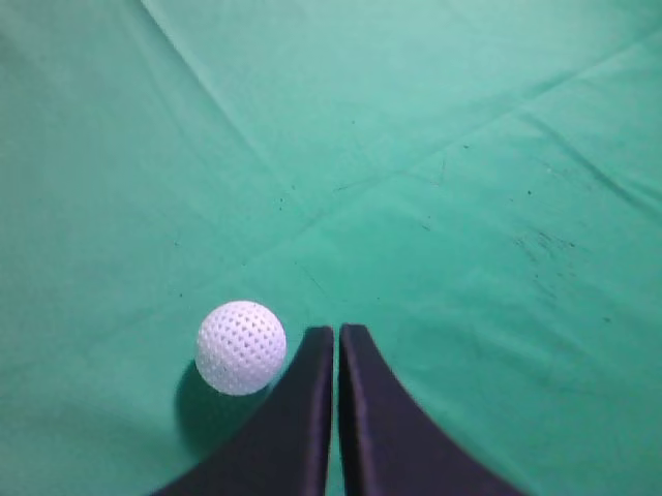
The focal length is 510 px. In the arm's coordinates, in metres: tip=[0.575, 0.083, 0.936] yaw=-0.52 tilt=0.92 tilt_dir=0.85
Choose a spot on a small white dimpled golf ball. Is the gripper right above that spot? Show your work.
Small white dimpled golf ball: at (242, 343)
Going straight down, the gripper lands at: (262, 444)
Offset right in the image ~ -0.017 m
Offset up in the image ~ 0.033 m
Image right, in the arm's axes = (cos(yaw), sin(yaw)) = (cos(-0.52), sin(-0.52)) = (0.868, -0.497)
Image up, in the arm's axes = (-sin(yaw), cos(yaw)) = (0.497, 0.868)
Move = offset right * image right + offset up * image up = -0.017 * (0.868, -0.497) + 0.033 * (0.497, 0.868) = (0.002, 0.037) m
Goal = tip + move = (0.575, 0.083) + (0.002, 0.037) = (0.577, 0.120) m
Length of the move = sqrt(0.002**2 + 0.037**2) = 0.037 m
Lined up (within 0.02 m)? 0.037 >= 0.02, so no
